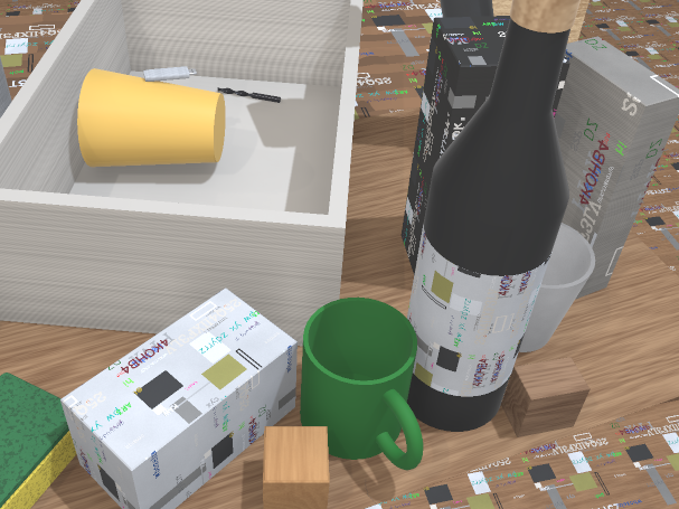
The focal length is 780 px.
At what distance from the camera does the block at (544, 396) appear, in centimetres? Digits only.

50.7

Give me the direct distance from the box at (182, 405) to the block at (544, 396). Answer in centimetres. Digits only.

23.1

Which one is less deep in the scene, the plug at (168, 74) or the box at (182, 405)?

box

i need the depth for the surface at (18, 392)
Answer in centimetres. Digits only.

49.6

